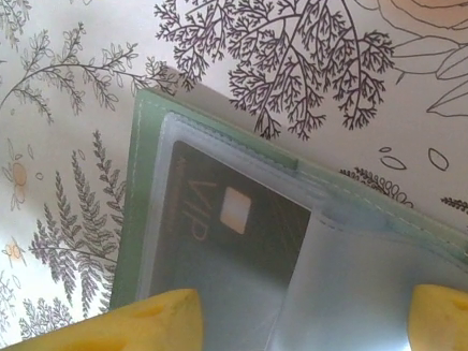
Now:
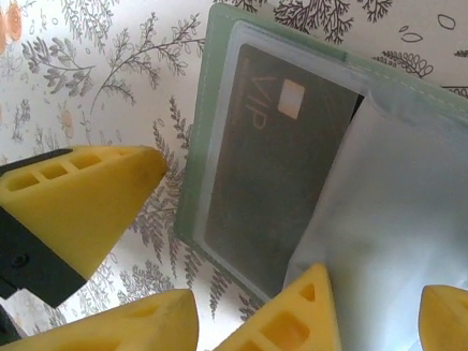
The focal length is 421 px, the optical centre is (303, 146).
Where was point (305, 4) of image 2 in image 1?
[268, 79]
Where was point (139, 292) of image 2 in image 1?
[44, 327]
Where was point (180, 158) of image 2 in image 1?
[102, 202]
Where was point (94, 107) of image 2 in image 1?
[3, 110]
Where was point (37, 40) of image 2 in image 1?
out of view
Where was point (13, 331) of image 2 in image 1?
out of view
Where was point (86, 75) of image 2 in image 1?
out of view
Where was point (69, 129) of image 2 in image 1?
out of view
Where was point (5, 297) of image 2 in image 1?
out of view
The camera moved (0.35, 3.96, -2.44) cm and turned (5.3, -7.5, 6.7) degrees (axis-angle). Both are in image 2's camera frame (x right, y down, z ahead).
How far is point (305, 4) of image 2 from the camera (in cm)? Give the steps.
In image 1: (268, 79)
Lens distortion: small
Corrected for the turn = (268, 79) rotated by (-5.3, 7.5, -6.7) degrees = (318, 120)
Disparity in y = 120 - 4 = 116 px
Pixels from centre = 120 - 146 = -26 px
Depth = (focal length · move down - pixels from centre · move ahead) / disparity = (421 · 3.96 - (-26) · (-2.44)) / 116 = (1667.16 - 63.44) / 116 = 1603.72 / 116 = 13.8 cm
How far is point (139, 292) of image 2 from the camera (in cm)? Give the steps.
In image 1: (44, 327)
Lens distortion: small
Corrected for the turn = (44, 327) rotated by (-5.3, 7.5, -6.7) degrees = (129, 387)
Disparity in y = 387 - 292 = 95 px
Pixels from centre = 387 - 146 = 241 px
Depth = (focal length · move down - pixels from centre · move ahead) / disparity = (421 · 3.96 - 241 · (-2.44)) / 95 = (1667.16 - (-588.04)) / 95 = 2255.2 / 95 = 23.7 cm
